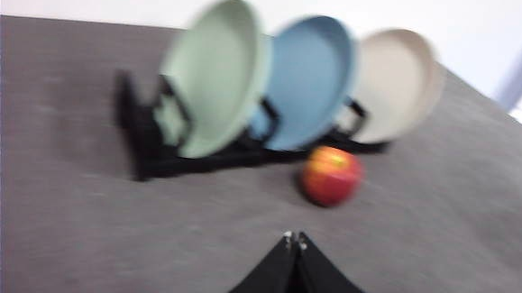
- narrower than 12 cm, the apple near <331, 176>?
a. No
b. Yes
- b
- Depth estimate for the blue plate near <309, 86>, please.
a. 81.1 cm
b. 39.0 cm
c. 27.0 cm
d. 56.2 cm
- d
